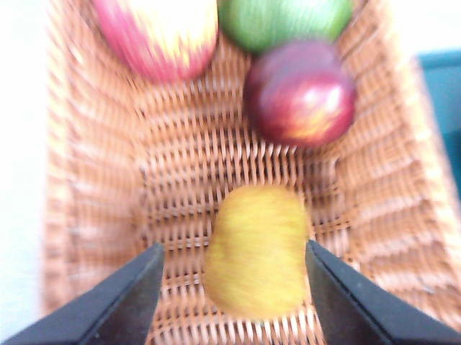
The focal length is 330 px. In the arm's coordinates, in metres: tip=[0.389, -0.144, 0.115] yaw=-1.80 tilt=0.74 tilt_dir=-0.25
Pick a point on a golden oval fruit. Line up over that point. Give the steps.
Golden oval fruit: at (256, 251)
Where the gripper would land: (236, 263)
Gap right in the image ≈ 0.010 m
Gap up in the image ≈ 0.005 m
Image right, in the arm's axes = (cos(yaw), sin(yaw)) = (cos(-1.80), sin(-1.80)) = (-0.227, -0.974)
Image up, in the arm's axes = (-sin(yaw), cos(yaw)) = (0.974, -0.227)
Move = gap right × image right + gap up × image up = 0.010 × (-0.227, -0.974) + 0.005 × (0.974, -0.227) = (0.003, -0.011) m
Target = tip + move = (0.389, -0.144) + (0.003, -0.011) = (0.392, -0.155) m
Distance to move = √(0.003² + (-0.011)²) = 0.011 m
Lined up before the move (within 0.02 m)? 0.011 < 0.02, so yes
